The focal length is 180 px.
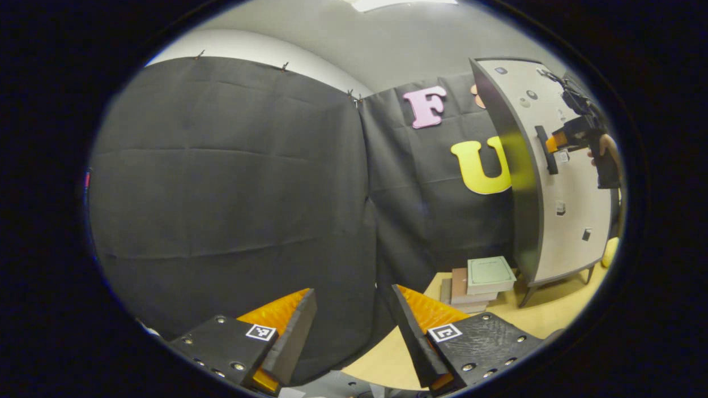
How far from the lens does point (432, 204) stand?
0.93 m

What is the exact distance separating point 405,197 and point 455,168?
0.34 meters

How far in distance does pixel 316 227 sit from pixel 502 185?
95.4 cm

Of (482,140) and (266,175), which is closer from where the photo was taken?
(266,175)

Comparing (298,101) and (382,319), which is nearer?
(298,101)

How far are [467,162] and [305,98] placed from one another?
1000mm

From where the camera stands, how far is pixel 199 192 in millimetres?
443

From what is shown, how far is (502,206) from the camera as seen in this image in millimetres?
686

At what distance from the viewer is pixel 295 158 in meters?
0.79

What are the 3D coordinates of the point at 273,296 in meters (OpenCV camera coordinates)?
(-0.319, 0.443, 0.571)

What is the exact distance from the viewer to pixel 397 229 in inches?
40.62

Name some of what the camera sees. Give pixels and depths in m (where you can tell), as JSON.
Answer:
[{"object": "black cloth wall", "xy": [230, 180], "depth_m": 0.539}, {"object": "wooden table", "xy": [547, 316]}]

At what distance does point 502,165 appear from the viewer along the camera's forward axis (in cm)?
68.2

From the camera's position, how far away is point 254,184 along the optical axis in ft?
2.02

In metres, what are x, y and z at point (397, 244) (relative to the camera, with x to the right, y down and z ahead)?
(0.260, 0.308, 1.031)

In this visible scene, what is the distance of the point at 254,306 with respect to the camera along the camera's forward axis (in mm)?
498

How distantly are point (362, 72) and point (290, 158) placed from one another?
92.19 inches

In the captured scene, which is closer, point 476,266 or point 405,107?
point 476,266
